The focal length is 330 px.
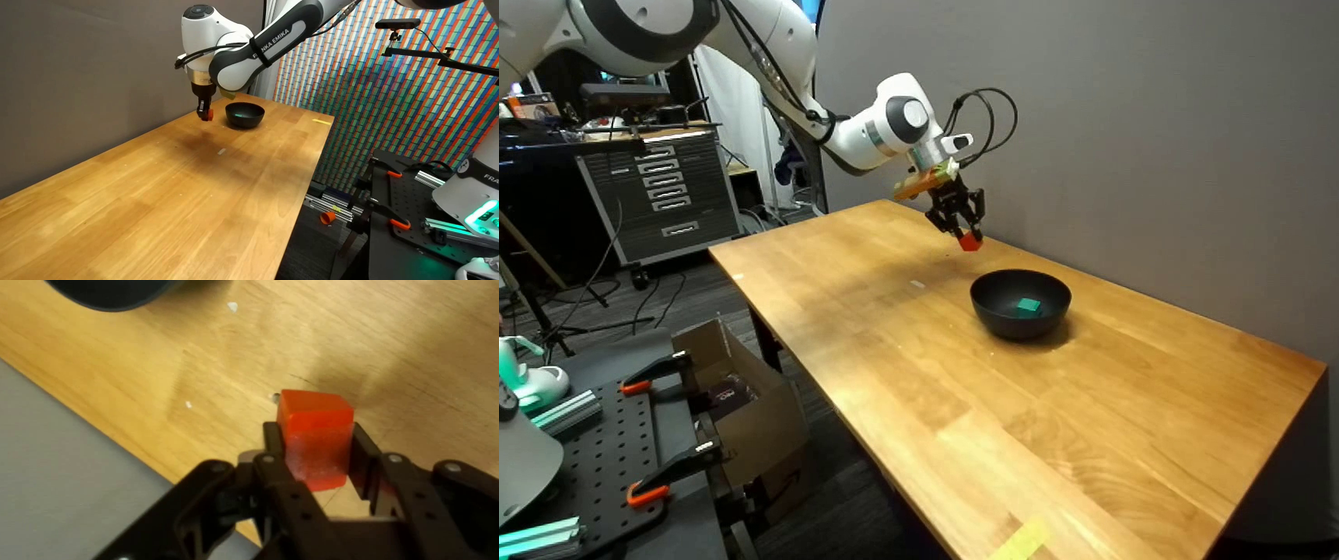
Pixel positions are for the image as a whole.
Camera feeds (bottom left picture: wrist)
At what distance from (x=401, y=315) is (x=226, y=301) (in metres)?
0.118

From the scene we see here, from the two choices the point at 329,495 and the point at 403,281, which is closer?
the point at 403,281

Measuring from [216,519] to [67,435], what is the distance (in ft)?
0.936

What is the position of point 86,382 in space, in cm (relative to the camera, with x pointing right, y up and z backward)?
(-16.5, 3.7, -33.7)

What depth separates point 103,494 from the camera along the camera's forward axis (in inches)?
12.26

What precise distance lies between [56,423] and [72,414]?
0.020 meters

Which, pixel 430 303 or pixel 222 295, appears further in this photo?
pixel 222 295

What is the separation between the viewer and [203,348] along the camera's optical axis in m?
0.263

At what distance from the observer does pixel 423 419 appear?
0.214m

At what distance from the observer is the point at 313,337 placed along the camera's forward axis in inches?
8.79

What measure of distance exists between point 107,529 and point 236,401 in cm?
15.9

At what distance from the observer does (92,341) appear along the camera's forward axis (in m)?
0.313

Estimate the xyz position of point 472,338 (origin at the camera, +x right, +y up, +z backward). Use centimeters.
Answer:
(12.6, 4.6, -18.6)

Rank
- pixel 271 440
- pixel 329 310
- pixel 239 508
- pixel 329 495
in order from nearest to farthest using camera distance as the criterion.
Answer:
pixel 239 508 < pixel 271 440 < pixel 329 310 < pixel 329 495

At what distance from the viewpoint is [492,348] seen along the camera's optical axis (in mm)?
183

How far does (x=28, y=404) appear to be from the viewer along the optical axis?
1.158ft

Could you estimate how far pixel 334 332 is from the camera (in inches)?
8.51
